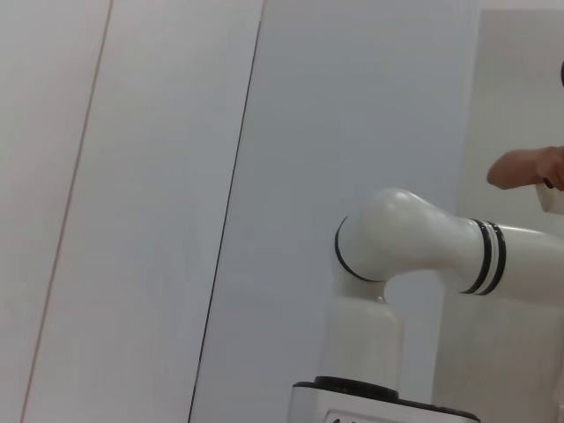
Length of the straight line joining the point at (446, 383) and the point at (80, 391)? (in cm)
about 132.7 centimeters
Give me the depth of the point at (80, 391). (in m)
about 0.620 meters
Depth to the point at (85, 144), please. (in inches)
about 22.8 inches
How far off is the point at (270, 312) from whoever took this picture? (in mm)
about 896 millimeters
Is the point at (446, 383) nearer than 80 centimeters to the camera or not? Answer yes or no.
no
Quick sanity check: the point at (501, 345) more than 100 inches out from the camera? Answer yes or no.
no
